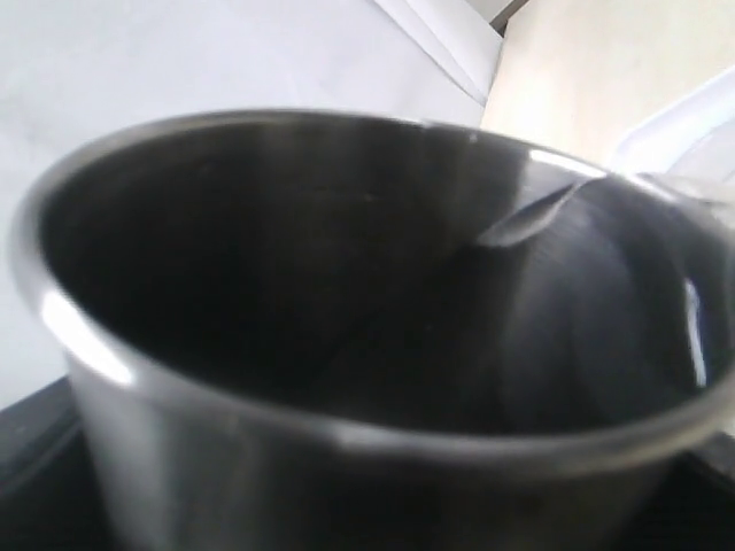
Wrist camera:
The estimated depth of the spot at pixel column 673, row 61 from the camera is 468 mm.
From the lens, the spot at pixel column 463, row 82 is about 806 mm away.
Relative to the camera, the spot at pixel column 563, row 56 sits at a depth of 663 mm.
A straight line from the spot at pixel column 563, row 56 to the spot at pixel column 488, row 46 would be 231 mm long.
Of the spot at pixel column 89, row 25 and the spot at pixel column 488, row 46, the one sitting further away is the spot at pixel column 488, row 46.
